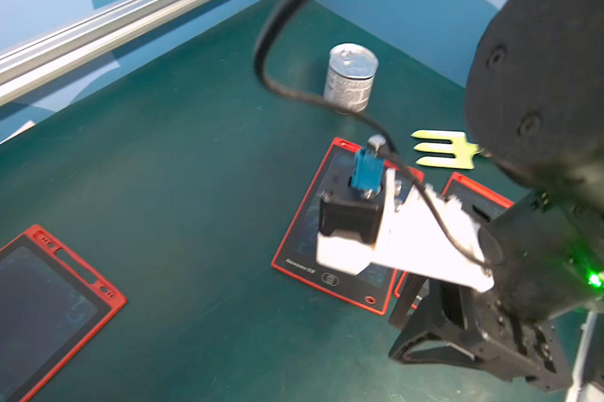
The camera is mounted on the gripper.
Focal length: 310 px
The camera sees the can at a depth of 451 millimetres.
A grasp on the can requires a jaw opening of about 68 millimetres.
